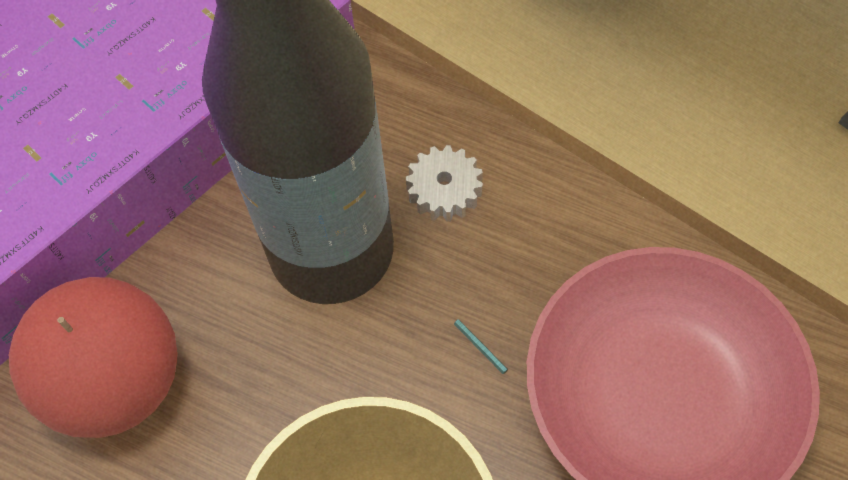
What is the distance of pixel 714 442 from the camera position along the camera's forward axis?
43.0 centimetres

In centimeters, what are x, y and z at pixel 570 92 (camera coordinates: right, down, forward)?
(7.2, -7.3, 50.0)

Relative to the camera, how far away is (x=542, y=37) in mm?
516

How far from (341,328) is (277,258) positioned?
48 mm

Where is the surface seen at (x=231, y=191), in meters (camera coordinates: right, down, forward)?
(-0.094, -0.024, 0.497)

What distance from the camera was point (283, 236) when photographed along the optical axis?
0.411 metres

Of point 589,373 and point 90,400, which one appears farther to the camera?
point 589,373

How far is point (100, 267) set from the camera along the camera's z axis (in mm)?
470

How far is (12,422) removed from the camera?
0.448 metres

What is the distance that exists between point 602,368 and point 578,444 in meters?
0.039

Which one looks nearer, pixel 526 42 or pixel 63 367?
pixel 63 367

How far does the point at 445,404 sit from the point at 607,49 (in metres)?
0.199

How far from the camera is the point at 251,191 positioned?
0.387m

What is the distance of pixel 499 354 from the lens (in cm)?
45.5

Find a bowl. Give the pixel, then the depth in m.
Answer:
(671, 372), 0.444 m

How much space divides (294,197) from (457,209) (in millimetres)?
123

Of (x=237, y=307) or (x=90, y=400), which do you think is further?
(x=237, y=307)

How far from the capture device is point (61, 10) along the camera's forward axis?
48.6 centimetres
